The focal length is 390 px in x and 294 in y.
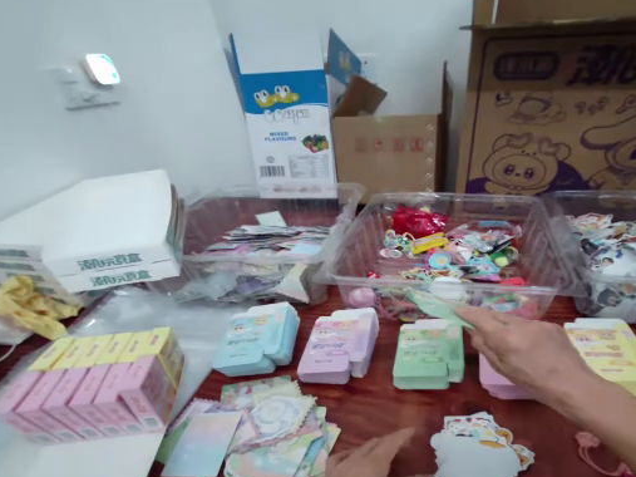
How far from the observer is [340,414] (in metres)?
0.44

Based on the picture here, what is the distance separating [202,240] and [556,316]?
28.12 inches

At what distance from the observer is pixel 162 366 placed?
1.539 ft

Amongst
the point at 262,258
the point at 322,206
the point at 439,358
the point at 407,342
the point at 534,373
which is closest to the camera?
the point at 534,373

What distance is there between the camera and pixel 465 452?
33.9cm

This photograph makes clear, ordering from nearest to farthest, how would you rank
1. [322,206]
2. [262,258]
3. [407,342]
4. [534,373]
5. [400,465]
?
1. [534,373]
2. [400,465]
3. [407,342]
4. [262,258]
5. [322,206]

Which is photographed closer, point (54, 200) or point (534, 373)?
point (534, 373)

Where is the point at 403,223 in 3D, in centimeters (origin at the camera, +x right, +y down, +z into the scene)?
(19.0, -4.4, 87.3)

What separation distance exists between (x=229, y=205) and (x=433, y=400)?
2.451 feet

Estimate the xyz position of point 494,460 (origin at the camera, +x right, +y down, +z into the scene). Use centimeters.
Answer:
(17.6, 29.6, 32.4)

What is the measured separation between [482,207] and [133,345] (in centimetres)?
86.9

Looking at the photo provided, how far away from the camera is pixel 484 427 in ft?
1.20

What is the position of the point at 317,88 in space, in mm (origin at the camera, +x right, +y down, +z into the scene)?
(11, -456, 1055)

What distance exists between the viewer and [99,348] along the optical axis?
0.50 meters

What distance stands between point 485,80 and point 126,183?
721mm

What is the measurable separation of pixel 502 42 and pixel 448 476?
3.010 feet

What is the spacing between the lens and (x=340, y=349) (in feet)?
1.58

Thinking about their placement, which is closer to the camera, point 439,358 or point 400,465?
point 400,465

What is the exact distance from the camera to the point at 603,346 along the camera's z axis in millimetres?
432

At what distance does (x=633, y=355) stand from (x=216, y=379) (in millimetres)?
554

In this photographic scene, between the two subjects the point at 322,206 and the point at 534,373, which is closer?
the point at 534,373

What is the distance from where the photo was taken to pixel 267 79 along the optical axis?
1.09 metres

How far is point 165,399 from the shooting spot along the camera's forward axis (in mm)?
453
